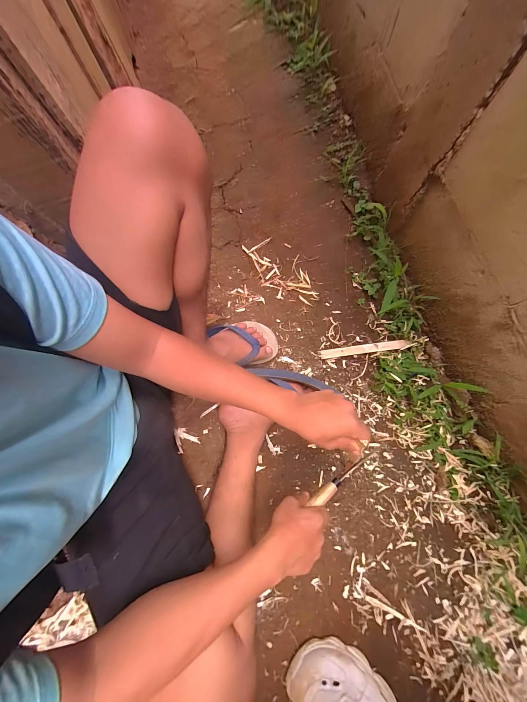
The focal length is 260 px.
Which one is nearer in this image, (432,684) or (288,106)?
(432,684)

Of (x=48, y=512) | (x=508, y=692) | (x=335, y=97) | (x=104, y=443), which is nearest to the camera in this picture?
(x=48, y=512)

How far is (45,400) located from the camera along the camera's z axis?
0.248 m

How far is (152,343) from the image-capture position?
1.009 feet

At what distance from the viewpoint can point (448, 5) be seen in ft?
1.611

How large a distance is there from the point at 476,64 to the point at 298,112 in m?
0.591

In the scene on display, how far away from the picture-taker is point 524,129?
36.6 cm

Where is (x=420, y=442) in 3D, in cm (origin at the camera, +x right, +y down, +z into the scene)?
(35.7, 20.8, 58.0)

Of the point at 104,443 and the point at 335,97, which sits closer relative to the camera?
the point at 104,443

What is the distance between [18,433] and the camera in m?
0.223

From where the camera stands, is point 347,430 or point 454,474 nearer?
point 347,430

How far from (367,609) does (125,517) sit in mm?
470

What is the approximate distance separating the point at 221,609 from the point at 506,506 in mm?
558

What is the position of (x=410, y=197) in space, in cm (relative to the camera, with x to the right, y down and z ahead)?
(34.7, -36.2, 60.2)

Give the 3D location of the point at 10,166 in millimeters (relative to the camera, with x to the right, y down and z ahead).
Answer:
(-291, -212, 293)

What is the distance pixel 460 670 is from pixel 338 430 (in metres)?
0.536

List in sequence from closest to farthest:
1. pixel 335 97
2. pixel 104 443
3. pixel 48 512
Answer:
1. pixel 48 512
2. pixel 104 443
3. pixel 335 97

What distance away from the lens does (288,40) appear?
998 millimetres

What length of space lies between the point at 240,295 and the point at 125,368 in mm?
380

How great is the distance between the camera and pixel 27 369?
22.4 centimetres

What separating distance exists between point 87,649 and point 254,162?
1042 mm

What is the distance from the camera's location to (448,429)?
568mm

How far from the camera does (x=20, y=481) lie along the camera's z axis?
23.3 centimetres
